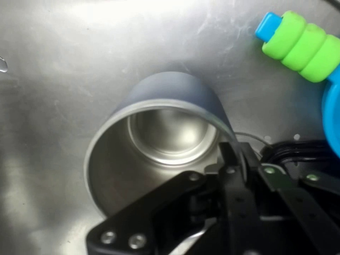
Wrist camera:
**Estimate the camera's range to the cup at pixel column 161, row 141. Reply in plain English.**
It's about 23.3 cm away.

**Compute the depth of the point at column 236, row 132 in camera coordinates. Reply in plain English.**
26.3 cm from the camera.

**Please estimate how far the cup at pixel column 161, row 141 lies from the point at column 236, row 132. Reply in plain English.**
8.2 cm or so.

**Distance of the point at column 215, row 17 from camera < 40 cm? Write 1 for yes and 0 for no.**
1

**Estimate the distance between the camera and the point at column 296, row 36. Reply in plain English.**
That's 18.3 cm.

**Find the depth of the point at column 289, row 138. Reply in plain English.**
Approximately 25.9 cm.

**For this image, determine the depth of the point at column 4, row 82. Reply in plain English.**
27.3 cm or so.

